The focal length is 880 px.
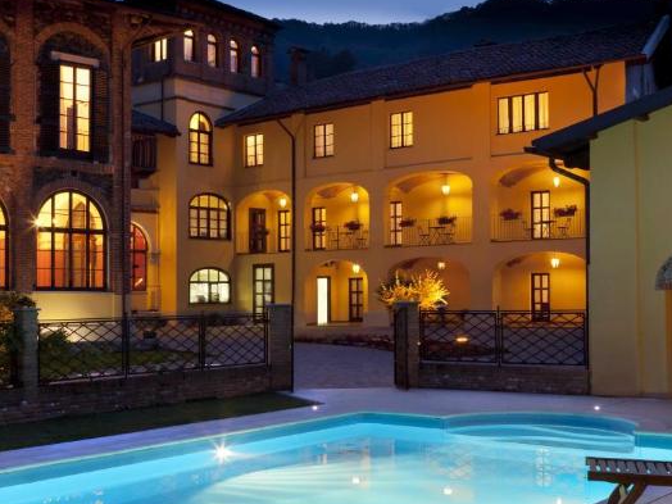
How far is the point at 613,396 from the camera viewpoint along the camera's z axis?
15.8 m

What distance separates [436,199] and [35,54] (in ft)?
52.8

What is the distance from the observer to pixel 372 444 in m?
12.4

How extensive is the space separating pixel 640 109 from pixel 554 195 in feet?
44.0

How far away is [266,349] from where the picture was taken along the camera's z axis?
1579 centimetres

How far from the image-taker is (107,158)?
2043cm

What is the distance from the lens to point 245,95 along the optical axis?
1394 inches

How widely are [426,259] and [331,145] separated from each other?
5235mm

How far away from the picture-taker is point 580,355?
21.3 metres

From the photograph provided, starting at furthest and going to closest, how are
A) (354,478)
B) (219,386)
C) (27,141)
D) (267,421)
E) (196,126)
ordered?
(196,126), (27,141), (219,386), (267,421), (354,478)

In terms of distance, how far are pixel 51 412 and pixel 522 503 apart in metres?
6.75

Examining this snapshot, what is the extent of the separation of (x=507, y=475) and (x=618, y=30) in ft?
68.1

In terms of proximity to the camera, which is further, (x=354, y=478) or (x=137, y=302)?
(x=137, y=302)

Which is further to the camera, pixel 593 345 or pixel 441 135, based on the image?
pixel 441 135

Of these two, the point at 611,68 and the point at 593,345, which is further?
the point at 611,68

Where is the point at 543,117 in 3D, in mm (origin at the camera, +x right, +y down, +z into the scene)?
(6145, -4036, 27761)

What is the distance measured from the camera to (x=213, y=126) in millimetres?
33634

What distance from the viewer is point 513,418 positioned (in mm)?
13828

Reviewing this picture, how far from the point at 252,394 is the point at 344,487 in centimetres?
579

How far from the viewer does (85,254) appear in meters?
19.8

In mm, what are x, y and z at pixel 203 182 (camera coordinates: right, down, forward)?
(-4936, -2571, 32564)

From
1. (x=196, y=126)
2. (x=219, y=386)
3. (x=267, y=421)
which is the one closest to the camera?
(x=267, y=421)

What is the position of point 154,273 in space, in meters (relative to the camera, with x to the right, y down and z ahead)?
(-6.61, 0.79, 31.69)
